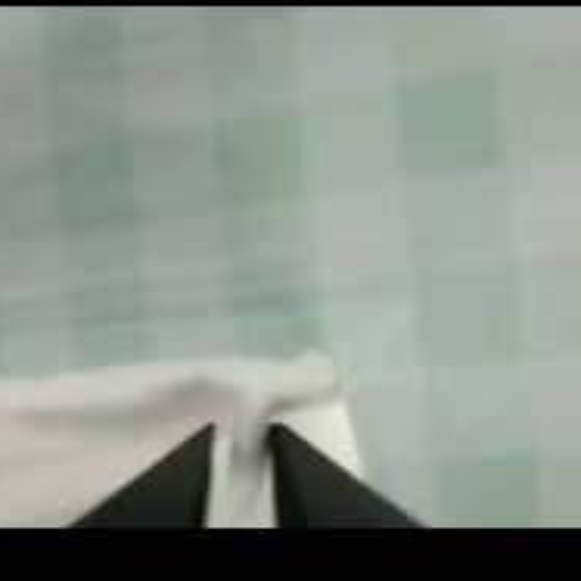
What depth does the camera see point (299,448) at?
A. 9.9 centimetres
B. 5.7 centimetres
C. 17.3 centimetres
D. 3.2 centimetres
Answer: C
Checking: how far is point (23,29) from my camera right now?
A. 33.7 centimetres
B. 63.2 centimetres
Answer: A
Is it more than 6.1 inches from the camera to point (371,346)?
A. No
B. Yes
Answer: B
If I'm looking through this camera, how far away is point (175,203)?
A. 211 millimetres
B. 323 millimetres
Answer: B
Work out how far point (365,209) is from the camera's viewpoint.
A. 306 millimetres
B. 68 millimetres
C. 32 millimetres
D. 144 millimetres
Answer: A
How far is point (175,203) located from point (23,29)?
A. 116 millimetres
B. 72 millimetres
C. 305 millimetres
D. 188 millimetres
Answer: A
